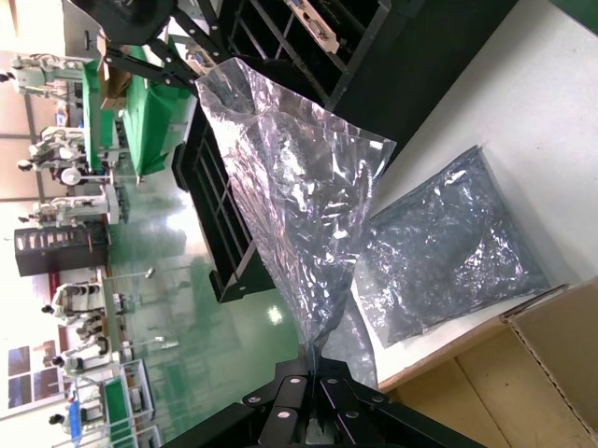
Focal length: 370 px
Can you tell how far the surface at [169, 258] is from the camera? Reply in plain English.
Around 4.40 m.
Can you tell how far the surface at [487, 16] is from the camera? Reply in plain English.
Around 0.34 m.
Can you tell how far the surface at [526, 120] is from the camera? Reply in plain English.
Around 0.35 m.
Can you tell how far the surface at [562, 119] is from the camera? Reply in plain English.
Around 0.32 m.
